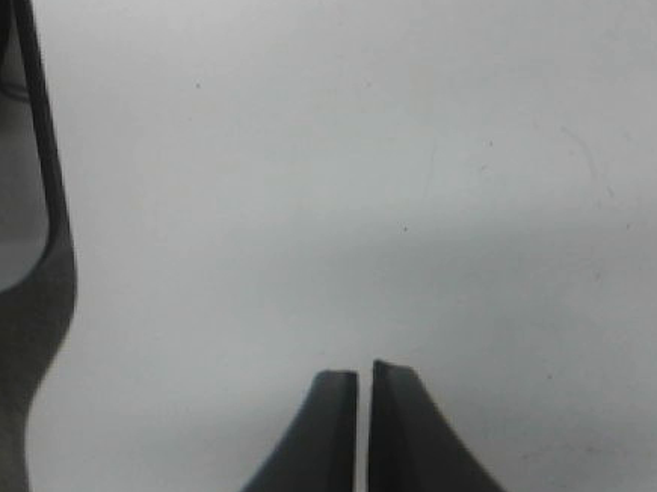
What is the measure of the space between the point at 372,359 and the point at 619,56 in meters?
0.122

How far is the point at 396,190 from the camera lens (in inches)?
9.23

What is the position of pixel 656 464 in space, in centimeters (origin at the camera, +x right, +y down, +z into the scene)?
(11.0, 7.3, 25.2)

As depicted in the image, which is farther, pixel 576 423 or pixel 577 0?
pixel 576 423

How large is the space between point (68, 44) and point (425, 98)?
0.352 feet

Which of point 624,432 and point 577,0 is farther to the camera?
point 624,432

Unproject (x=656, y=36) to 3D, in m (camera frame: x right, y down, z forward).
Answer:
(0.099, -0.063, 0.223)

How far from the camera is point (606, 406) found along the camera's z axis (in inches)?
9.77

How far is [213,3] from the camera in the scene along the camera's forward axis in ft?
0.735

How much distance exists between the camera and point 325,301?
24.2 cm

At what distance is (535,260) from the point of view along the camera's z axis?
0.781ft

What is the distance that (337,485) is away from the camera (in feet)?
0.274

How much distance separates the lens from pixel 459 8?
0.223m

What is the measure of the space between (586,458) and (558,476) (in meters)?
0.011

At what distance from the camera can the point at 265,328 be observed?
0.803 ft

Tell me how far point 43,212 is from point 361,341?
0.108m

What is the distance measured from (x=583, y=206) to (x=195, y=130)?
123 millimetres

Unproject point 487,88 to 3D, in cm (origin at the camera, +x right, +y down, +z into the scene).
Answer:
(4.8, -4.8, 22.7)

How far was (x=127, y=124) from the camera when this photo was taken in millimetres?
232

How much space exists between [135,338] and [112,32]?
95 mm
